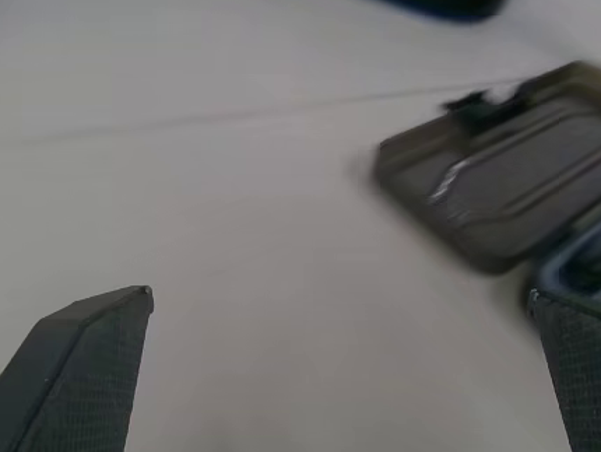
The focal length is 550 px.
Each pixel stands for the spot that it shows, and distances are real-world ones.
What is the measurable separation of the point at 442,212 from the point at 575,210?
0.069 m

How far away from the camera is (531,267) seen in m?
0.228

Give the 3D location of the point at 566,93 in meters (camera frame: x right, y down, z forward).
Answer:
(0.164, -0.082, 0.347)

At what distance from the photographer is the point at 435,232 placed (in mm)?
240

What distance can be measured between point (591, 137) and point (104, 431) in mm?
315

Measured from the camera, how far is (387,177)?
253 mm

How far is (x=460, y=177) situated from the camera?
10.45 inches

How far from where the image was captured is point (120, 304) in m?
0.087

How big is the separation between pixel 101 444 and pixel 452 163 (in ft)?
0.757

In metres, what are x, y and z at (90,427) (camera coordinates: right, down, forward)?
(-0.028, 0.027, 0.070)

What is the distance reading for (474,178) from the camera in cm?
26.8

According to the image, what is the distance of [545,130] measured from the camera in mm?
313

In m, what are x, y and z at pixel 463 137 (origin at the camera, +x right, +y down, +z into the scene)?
(0.084, -0.045, 0.289)

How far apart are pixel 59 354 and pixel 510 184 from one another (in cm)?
24.5

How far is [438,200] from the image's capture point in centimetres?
24.8

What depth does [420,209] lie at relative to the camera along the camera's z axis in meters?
0.245
